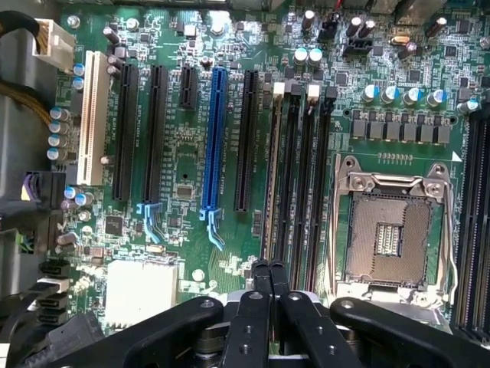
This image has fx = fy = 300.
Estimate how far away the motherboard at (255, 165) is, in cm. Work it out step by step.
Real size ≈ 27.2 cm
Edges: (54, 168), (464, 163)
Size in pixels = √((464 - 54)² + (168 - 163)²) = 410 px
Depth = focal length · real size / size in pixels = 300 · 27.2 / 410 = 19.9 cm
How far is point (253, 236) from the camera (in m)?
0.199
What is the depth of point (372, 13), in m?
0.191
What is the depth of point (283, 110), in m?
0.194
